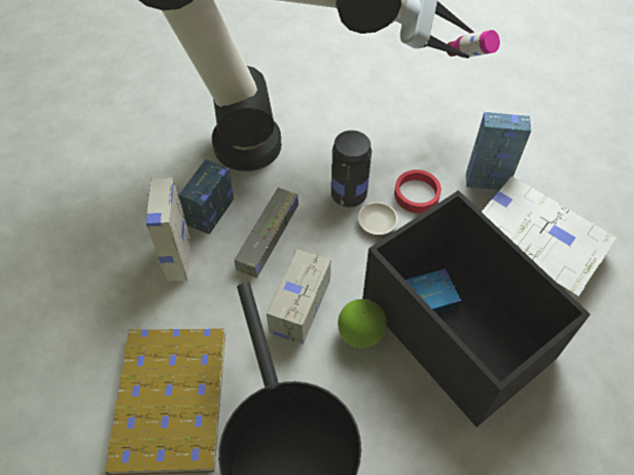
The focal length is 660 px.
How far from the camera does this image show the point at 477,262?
117.3 centimetres

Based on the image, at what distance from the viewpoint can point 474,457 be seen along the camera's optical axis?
40.81 inches

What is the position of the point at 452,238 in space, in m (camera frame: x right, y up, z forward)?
(0.250, -0.001, 1.202)

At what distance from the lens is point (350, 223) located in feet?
4.223

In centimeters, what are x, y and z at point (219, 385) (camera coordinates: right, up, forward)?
(-15.7, -23.9, 108.6)

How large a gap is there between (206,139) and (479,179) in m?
0.572

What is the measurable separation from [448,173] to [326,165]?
25.3 centimetres

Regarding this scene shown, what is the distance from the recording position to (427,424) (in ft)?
3.500

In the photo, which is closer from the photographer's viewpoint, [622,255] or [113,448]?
[113,448]

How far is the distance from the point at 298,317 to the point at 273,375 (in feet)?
0.427

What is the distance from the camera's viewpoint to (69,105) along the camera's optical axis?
1.456m

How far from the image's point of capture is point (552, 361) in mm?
1106

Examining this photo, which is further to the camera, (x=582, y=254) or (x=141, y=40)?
(x=141, y=40)

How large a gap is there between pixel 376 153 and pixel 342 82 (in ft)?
0.725

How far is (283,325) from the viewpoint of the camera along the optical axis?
1111 mm

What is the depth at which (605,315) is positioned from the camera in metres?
1.175
